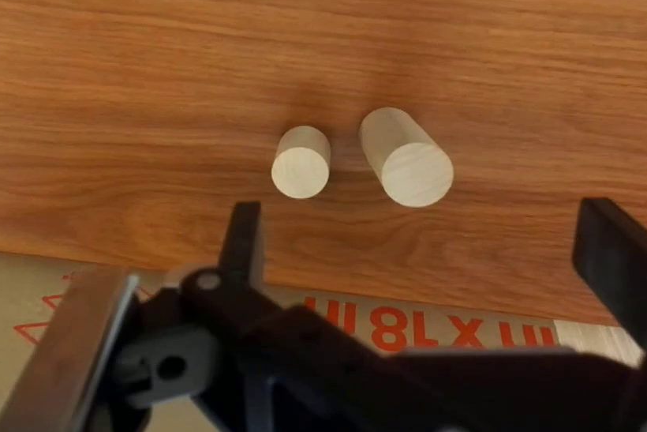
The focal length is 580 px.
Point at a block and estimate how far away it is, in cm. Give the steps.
Location: (409, 162)
Opposite edges: (379, 180), (428, 135)
Size in pixels = sqrt((428 - 379)^2 + (180 - 135)^2) = 67 px
Actual size ≈ 2.5 cm
Distance = focal length * actual size / size in pixels = 580 * 2.5 / 67 = 21.6 cm
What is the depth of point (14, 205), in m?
0.355
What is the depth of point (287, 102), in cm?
31.4
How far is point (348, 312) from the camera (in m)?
0.349
